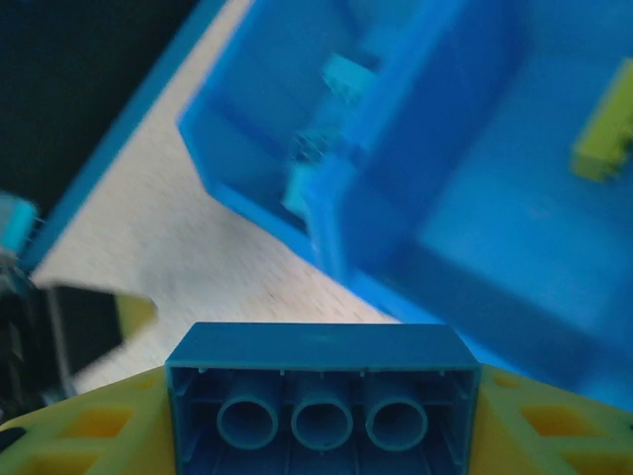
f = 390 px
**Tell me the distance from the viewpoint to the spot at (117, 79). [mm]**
Roughly 551 millimetres

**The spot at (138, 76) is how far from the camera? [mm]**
Roughly 567 millimetres

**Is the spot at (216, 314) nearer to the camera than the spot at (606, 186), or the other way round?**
The spot at (606, 186)

